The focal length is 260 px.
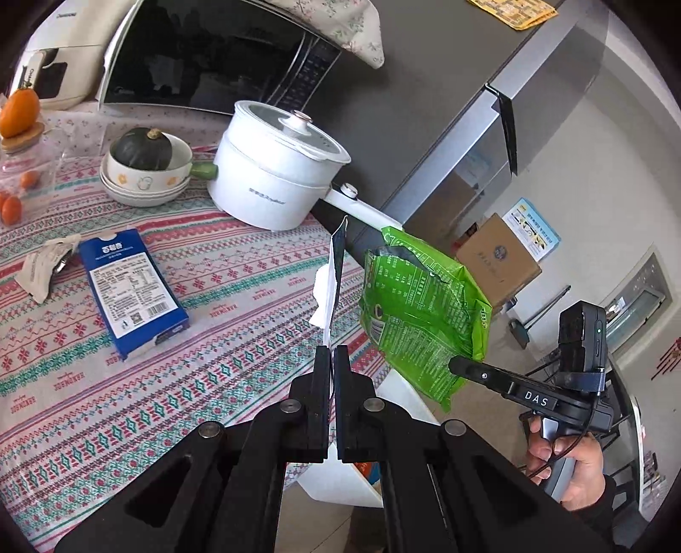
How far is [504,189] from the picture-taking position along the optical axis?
1.048 meters

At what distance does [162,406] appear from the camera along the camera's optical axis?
193mm

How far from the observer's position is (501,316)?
2.248 metres

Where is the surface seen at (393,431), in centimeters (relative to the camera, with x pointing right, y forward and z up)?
(1.7, 6.6, -4.2)

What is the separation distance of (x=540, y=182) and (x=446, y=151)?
251.2 cm

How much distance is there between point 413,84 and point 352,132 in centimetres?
22.3

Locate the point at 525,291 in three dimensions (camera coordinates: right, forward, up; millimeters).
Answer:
(2069, 2258, -54)

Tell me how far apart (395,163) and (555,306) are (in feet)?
8.883

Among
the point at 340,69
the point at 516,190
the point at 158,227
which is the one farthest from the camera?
the point at 516,190

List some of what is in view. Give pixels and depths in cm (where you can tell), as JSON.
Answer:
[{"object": "patterned tablecloth", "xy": [128, 426]}, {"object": "crumpled wrapper", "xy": [45, 268]}, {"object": "blue box", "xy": [134, 294], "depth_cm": 21.8}]

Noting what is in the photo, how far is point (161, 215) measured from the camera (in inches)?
13.11

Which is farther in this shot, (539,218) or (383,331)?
(539,218)

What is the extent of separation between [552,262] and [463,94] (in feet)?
8.358

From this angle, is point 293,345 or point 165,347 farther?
point 293,345

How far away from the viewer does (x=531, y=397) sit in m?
0.147

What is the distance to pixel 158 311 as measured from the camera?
0.227 m

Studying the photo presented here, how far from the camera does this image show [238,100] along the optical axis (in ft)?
1.358

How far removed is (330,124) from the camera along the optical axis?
673mm
